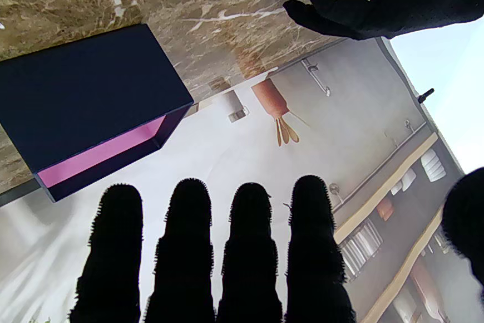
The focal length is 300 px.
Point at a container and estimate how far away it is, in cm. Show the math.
Pixel: (79, 92)
Opposite edges: (9, 138), (167, 57)
Apparent size = sqrt((167 - 9)^2 + (138 - 57)^2) = 178 px
Physical size ≈ 12.4 cm
Distance = focal length * physical size / apparent size = 300 * 12.4 / 178 = 20.9 cm
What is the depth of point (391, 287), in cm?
82.0
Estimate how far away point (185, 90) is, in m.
0.245
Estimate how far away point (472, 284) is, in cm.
98.0
